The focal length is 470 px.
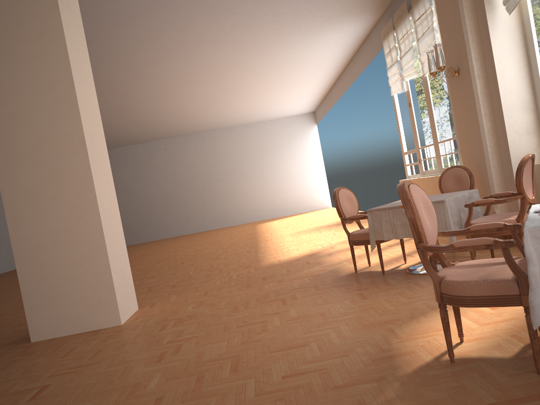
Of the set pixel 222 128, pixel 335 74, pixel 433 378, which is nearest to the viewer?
pixel 433 378

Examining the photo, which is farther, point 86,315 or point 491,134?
point 491,134

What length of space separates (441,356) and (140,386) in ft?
5.71

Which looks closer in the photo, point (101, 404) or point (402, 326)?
point (101, 404)

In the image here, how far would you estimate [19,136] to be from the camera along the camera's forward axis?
4510 mm

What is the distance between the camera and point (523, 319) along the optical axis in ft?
8.97

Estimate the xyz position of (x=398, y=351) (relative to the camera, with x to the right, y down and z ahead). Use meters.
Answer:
(0.72, 0.80, 2.61)

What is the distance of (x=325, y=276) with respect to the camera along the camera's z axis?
510cm

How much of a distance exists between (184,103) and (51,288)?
9.57 metres

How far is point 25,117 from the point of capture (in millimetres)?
4507

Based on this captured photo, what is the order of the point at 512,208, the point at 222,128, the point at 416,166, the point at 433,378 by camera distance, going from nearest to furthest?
1. the point at 433,378
2. the point at 512,208
3. the point at 416,166
4. the point at 222,128

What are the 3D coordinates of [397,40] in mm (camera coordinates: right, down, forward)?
(2208, -2898, 8075)

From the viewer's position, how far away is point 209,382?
2677 millimetres

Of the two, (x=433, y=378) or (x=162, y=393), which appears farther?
(x=162, y=393)

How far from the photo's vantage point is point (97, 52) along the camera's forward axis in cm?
821

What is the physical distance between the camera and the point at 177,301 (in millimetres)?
5228

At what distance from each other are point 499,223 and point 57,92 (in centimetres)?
403

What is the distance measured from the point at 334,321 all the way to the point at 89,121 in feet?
10.4

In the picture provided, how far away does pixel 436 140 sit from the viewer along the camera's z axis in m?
7.34

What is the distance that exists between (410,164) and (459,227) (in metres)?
4.83

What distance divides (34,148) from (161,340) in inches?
90.2

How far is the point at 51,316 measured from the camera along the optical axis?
4.56 metres

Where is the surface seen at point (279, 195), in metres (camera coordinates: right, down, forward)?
(0.40, -0.53, 19.25)
